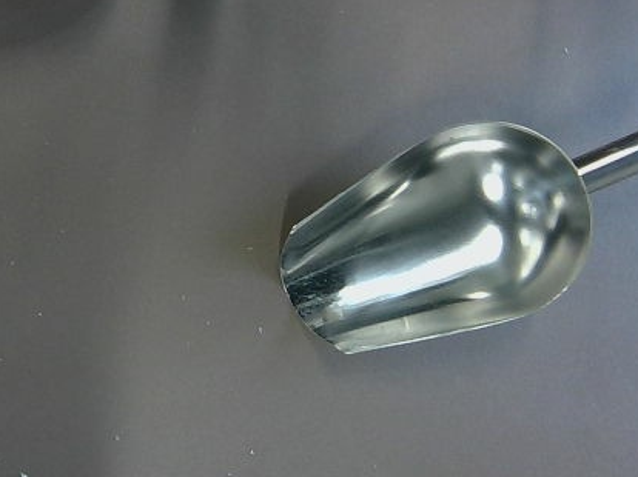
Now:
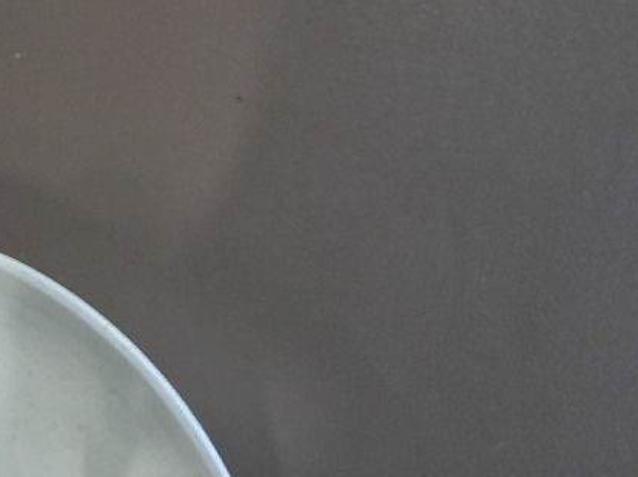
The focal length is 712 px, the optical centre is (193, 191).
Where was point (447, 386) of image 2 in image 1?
out of view
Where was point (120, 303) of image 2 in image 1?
out of view
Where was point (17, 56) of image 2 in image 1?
out of view
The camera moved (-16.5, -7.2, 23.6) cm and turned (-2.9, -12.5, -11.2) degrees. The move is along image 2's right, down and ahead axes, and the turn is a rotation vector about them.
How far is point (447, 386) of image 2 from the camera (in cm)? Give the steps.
Same point in image 1: out of view, so can't triangulate
Estimated depth ≈ 17.1 cm
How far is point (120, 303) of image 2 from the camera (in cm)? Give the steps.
Same point in image 1: out of view, so can't triangulate
Estimated depth ≈ 18.5 cm
